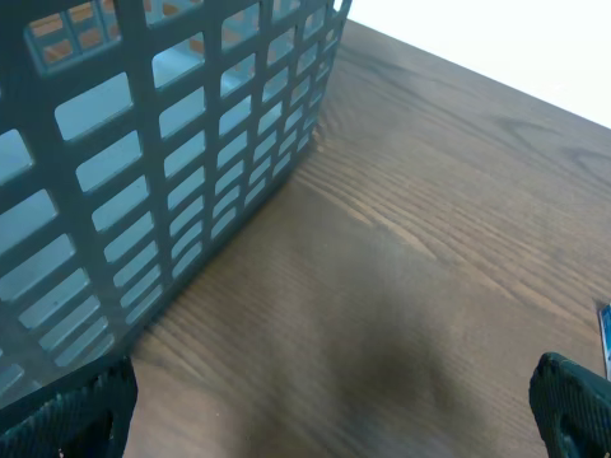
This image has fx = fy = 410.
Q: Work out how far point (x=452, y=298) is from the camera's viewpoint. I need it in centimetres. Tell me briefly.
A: The image puts point (x=452, y=298) at a depth of 32.4cm.
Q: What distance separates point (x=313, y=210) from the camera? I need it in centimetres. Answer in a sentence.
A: From the look of it, point (x=313, y=210) is 36.6cm from the camera.
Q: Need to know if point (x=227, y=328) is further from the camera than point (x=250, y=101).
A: yes
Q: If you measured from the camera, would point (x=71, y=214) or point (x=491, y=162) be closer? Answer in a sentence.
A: Between point (x=71, y=214) and point (x=491, y=162), the one that comes first in depth is point (x=71, y=214).
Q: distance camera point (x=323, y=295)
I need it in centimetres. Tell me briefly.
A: From the lens, point (x=323, y=295) is about 31.3cm away.
